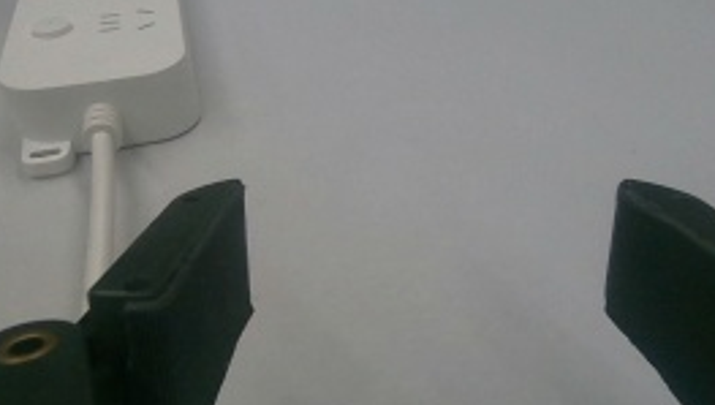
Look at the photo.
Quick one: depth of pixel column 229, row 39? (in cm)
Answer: 29.3 cm
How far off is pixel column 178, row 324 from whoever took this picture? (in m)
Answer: 0.069 m
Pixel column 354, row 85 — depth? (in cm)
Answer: 26.5 cm
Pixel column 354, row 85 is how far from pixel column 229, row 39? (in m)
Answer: 0.074 m
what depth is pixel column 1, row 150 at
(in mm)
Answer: 227 mm
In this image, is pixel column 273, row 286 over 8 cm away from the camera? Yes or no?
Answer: yes
